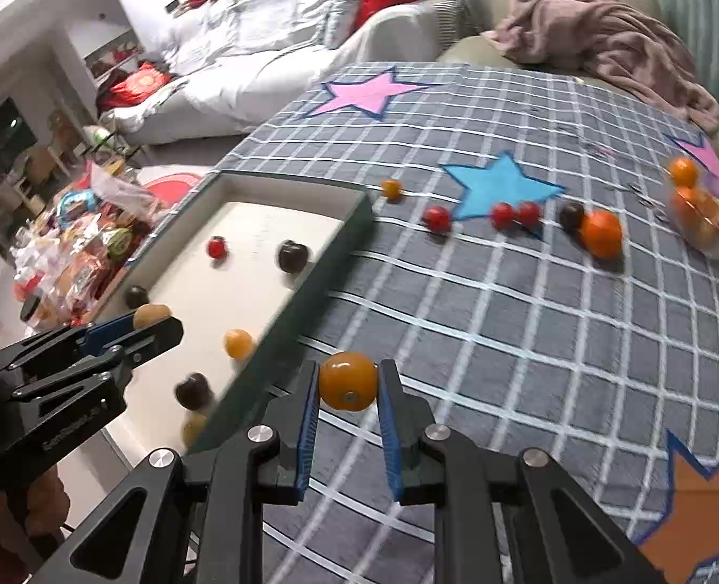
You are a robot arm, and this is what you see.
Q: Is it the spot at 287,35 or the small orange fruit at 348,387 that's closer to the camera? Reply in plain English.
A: Closer: the small orange fruit at 348,387
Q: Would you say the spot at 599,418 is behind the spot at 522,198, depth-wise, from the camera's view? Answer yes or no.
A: No.
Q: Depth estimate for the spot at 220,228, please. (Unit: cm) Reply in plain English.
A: Roughly 33.4 cm.
